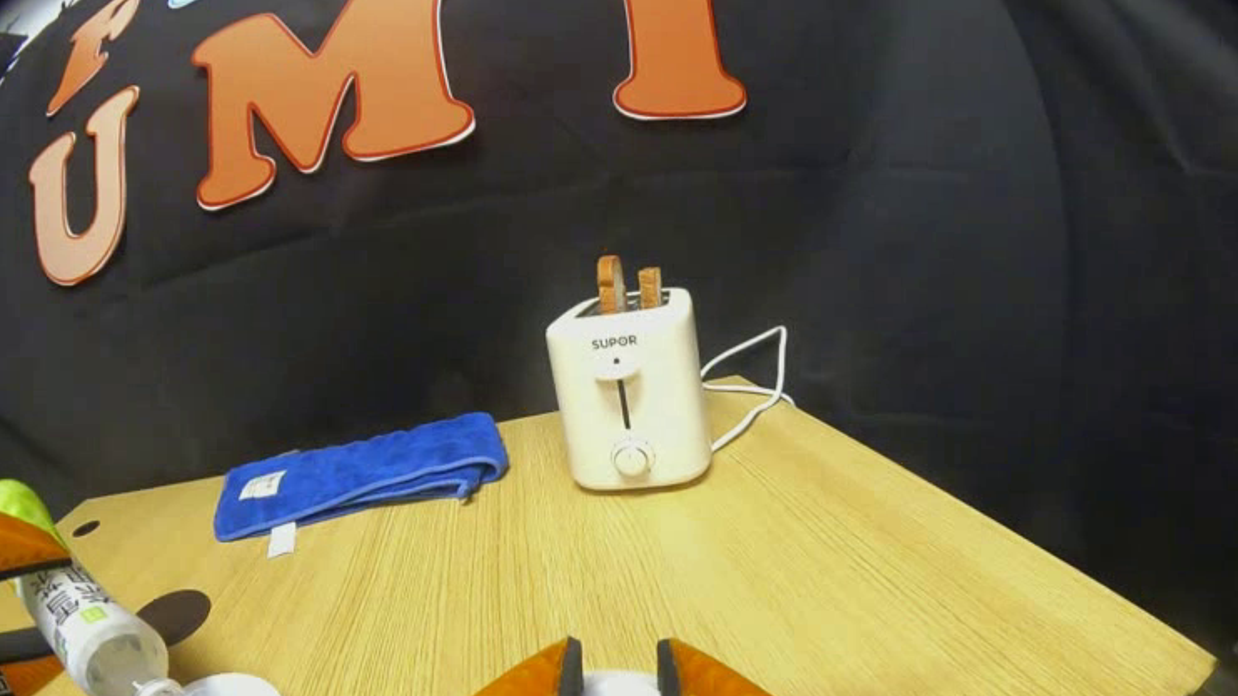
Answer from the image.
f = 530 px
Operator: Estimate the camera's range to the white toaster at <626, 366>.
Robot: 42.0 cm
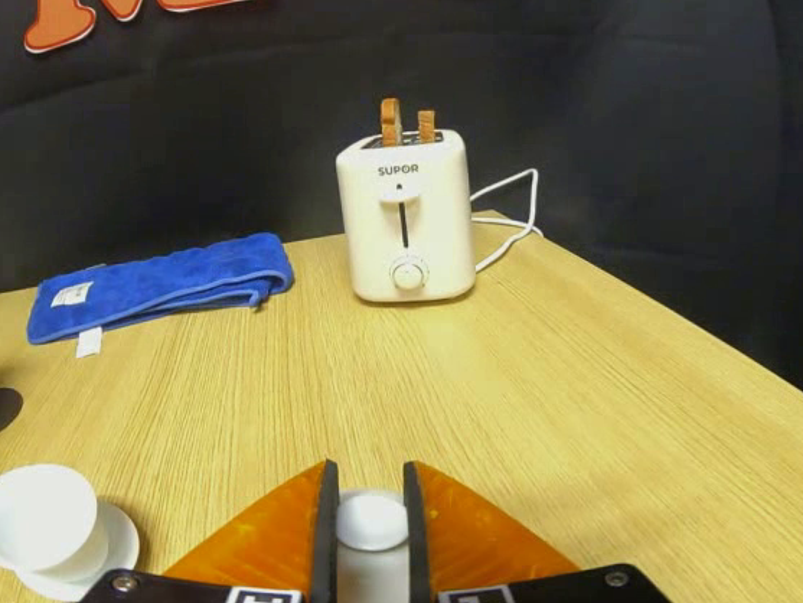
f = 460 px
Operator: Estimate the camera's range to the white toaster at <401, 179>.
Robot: 40.6 cm
